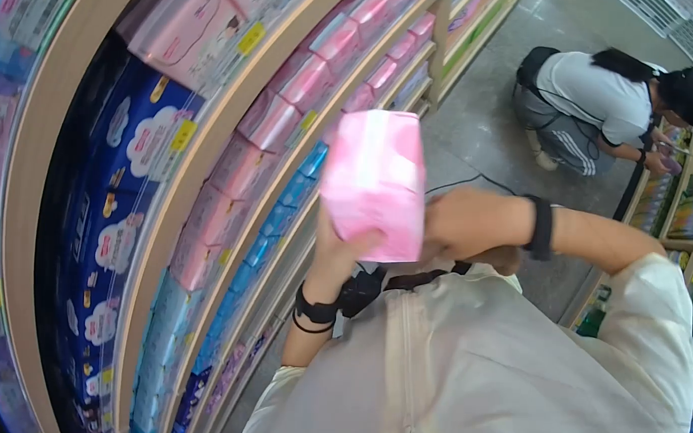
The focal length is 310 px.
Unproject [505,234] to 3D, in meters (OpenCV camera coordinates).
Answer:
(0.158, 0.019, 0.281)

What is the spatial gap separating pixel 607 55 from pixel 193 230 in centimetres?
135.7

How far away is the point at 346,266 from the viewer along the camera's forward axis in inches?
11.39

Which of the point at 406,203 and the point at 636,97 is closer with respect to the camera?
the point at 406,203

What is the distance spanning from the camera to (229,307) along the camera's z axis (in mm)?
777

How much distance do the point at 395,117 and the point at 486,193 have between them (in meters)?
0.144

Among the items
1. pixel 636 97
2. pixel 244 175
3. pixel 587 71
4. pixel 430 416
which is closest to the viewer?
pixel 430 416

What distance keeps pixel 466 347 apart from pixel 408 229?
105 millimetres

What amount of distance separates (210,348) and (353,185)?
876mm

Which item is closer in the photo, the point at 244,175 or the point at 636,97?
the point at 244,175

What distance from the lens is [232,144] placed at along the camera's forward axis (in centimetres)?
49.9

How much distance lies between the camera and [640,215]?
0.945 metres

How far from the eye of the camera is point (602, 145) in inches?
32.96

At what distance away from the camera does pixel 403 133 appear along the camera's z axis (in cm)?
22.5

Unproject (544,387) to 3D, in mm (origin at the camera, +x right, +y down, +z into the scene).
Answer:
(125, 120, 153)

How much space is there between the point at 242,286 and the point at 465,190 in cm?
64.8

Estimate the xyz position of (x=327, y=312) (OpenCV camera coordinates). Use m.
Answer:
(-0.026, 0.112, 0.352)

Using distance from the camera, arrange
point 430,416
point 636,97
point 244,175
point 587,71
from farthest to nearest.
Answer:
point 587,71 → point 636,97 → point 244,175 → point 430,416

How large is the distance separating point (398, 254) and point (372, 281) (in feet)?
0.421

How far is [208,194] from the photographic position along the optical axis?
514 millimetres

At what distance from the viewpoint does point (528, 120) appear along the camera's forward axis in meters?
1.145

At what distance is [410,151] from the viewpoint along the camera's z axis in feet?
0.725

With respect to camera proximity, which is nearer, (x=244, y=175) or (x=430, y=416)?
(x=430, y=416)
